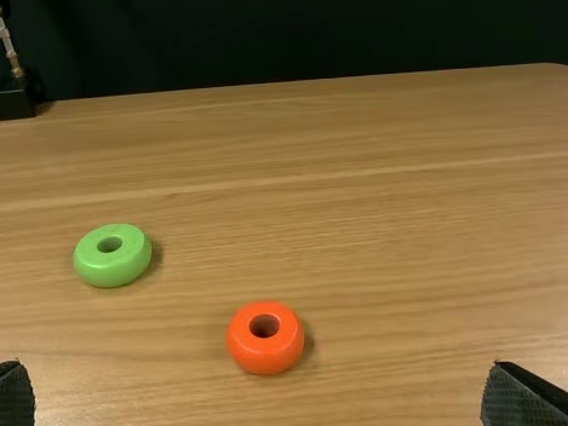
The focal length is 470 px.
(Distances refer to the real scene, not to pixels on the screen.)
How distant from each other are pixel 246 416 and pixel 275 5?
0.568m

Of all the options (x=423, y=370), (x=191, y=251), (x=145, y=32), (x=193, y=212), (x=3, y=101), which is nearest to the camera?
(x=423, y=370)

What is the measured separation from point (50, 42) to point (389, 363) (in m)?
0.645

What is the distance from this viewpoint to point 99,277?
11.98 inches

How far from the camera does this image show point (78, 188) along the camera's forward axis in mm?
414

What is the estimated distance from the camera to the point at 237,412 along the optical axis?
0.794ft

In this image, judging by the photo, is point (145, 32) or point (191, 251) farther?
point (145, 32)

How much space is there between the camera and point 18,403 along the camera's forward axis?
0.087m

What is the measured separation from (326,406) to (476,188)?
245mm

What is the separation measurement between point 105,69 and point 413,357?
61.0 cm

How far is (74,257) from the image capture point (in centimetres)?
31.1

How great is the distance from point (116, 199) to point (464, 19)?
552 mm

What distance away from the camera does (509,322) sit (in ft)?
0.951

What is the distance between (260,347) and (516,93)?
1.547 ft

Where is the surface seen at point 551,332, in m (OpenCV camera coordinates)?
(0.157, 0.070, 0.284)

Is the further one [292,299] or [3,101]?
[3,101]

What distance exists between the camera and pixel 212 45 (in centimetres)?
67.4

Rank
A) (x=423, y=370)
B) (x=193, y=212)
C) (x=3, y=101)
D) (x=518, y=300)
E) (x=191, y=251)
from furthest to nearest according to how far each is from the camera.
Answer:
(x=3, y=101) → (x=193, y=212) → (x=191, y=251) → (x=518, y=300) → (x=423, y=370)

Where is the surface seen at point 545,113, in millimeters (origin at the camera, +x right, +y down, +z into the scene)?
(282, -108, 522)

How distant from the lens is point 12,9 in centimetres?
62.5

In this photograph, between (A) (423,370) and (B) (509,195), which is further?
(B) (509,195)

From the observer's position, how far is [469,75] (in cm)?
61.2

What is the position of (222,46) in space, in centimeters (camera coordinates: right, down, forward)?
(-9.0, -24.1, 67.6)
